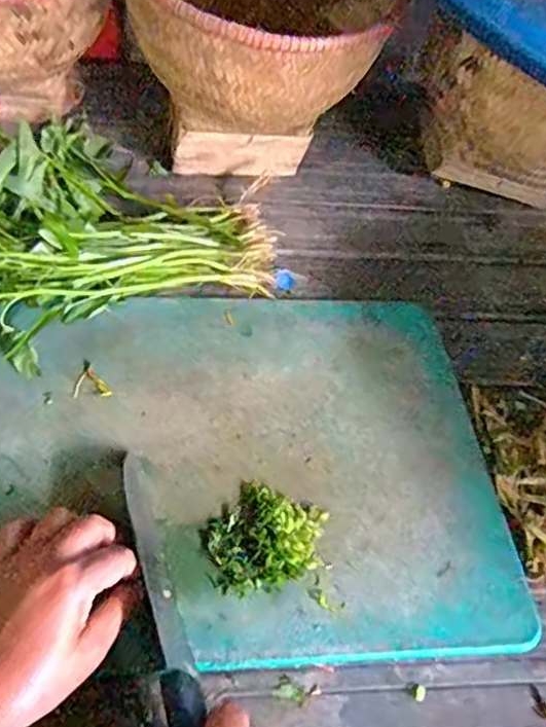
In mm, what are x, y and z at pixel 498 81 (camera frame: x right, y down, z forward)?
(215, -270, 601)

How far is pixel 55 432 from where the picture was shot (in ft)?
1.52

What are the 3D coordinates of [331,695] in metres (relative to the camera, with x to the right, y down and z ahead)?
(0.036, 0.206, 0.405)

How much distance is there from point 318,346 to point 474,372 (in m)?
0.15

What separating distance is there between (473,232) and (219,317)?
1.064 ft

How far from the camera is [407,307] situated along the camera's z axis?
0.61 metres

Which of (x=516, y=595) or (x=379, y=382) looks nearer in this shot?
(x=516, y=595)

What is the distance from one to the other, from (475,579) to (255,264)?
12.10 inches

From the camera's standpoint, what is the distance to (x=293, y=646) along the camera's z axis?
0.41m

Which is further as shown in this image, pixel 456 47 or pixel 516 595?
pixel 456 47

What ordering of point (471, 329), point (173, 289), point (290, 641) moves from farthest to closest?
point (471, 329)
point (173, 289)
point (290, 641)

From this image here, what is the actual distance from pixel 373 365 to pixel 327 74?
0.25 meters

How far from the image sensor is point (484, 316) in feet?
2.06

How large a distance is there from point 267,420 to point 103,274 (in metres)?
0.19

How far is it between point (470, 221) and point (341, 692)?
1.662 feet

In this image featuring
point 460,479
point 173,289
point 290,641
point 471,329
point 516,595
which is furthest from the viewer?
point 471,329

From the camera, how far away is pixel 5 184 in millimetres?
530

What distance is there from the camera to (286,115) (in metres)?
0.56

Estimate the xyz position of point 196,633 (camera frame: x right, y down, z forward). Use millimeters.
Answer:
(-48, 169, 400)

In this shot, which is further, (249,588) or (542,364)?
(542,364)

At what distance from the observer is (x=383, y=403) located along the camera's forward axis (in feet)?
1.72

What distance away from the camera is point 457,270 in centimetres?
66.3

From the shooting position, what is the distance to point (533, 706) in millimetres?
422
